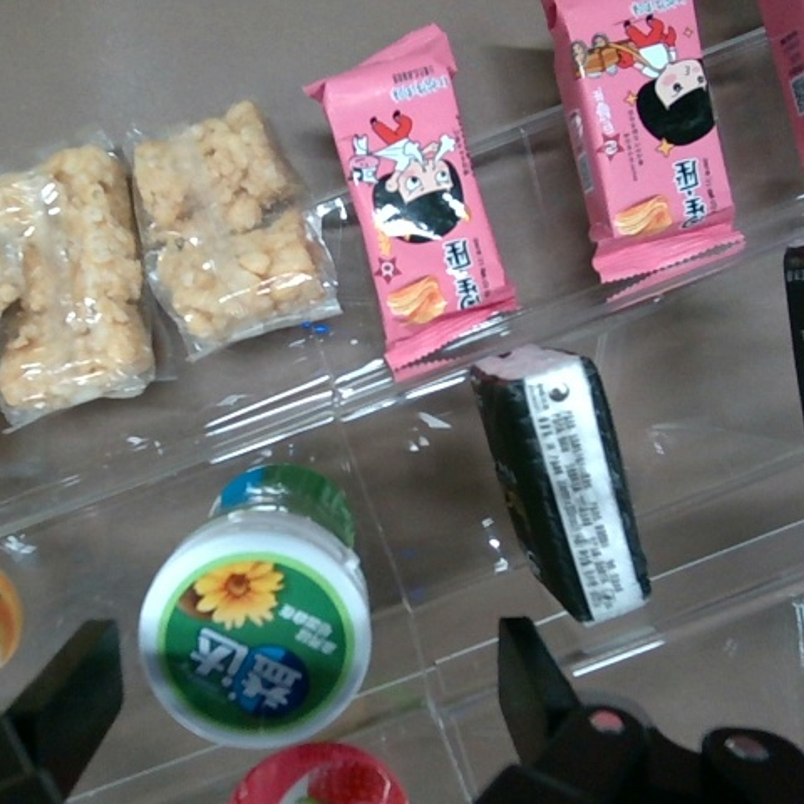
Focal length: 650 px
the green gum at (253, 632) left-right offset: Left: 14 millimeters.
